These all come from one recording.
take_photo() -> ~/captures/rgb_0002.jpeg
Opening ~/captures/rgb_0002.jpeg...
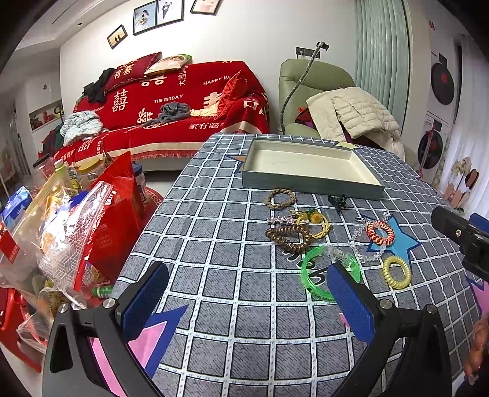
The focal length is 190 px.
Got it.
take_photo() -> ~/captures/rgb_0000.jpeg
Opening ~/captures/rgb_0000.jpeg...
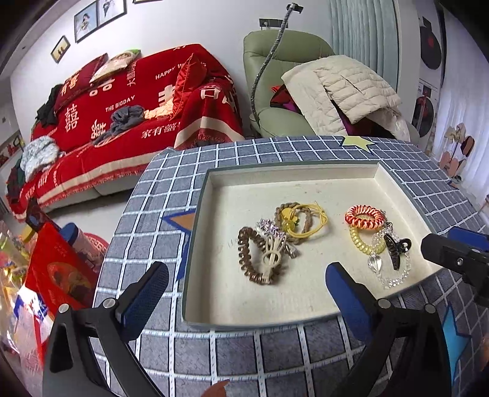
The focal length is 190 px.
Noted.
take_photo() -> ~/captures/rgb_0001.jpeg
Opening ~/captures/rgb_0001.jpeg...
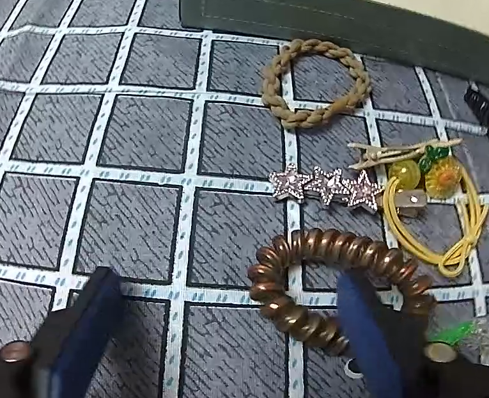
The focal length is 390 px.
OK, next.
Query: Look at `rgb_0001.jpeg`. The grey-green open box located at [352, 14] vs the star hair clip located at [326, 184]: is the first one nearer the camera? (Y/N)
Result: N
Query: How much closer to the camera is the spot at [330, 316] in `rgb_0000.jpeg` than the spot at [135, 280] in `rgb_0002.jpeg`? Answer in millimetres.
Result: 67
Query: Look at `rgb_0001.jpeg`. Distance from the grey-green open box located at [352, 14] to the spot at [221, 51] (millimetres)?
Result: 68
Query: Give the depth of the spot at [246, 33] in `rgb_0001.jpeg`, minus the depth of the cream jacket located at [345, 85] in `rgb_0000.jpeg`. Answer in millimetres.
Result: -320
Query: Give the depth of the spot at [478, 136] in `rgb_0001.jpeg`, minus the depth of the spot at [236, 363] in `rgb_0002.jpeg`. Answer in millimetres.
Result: 54
